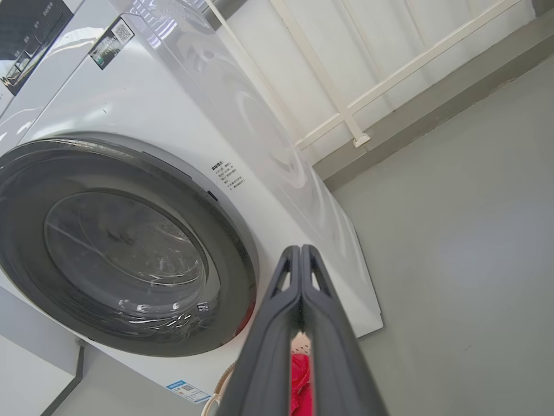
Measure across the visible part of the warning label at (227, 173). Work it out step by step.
Actual span ≈ 4.7 cm
Endpoints: (218, 162), (238, 186)
Span in pixels = sqrt((238 - 218)^2 + (186 - 162)^2) = 31 px
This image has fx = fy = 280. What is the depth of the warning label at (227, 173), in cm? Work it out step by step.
Distance = focal length * actual span / span in pixels = 280 * 4.7 / 31 = 42.5 cm
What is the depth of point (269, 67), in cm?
126.7
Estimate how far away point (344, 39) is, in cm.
121.7
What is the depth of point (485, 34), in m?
1.216
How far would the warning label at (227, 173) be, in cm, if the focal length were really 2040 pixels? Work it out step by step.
Distance = focal length * actual span / span in pixels = 2040 * 4.7 / 31 = 309.3 cm
